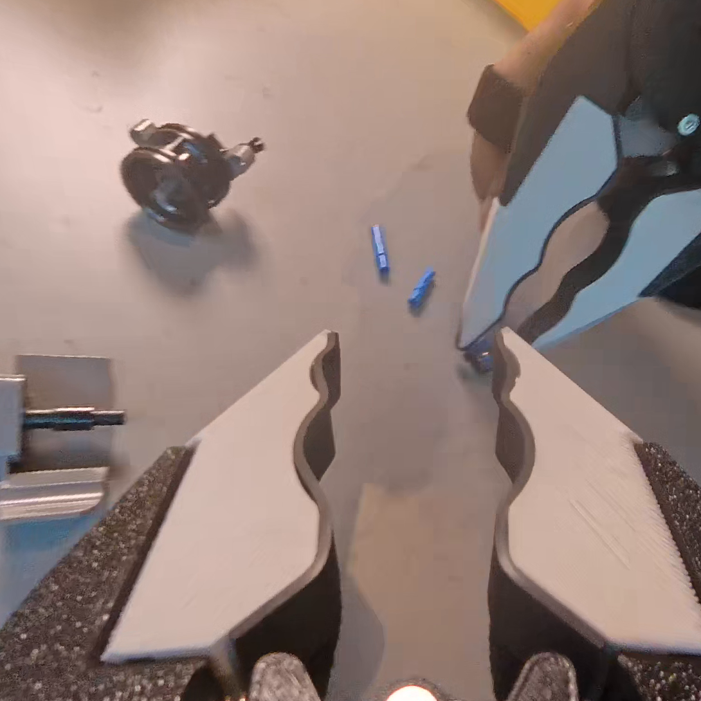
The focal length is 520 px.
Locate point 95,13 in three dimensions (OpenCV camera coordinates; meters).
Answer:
(-0.102, -0.139, 0.250)

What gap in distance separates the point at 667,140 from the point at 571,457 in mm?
151

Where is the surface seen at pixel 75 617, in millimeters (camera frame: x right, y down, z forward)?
(-33, 34, 69)

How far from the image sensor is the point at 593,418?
94 millimetres

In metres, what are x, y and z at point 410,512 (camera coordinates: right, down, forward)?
(0.024, 0.061, 0.186)

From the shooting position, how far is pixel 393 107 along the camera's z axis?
0.299 metres

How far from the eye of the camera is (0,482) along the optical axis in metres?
0.144

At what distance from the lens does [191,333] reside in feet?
0.633

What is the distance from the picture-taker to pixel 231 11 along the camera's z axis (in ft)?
0.934

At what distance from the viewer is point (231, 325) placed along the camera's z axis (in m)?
0.199

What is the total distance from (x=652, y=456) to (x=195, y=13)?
0.288m

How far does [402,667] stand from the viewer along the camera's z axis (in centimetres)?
15.9

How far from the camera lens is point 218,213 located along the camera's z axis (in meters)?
0.222

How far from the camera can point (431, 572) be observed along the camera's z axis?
0.582ft
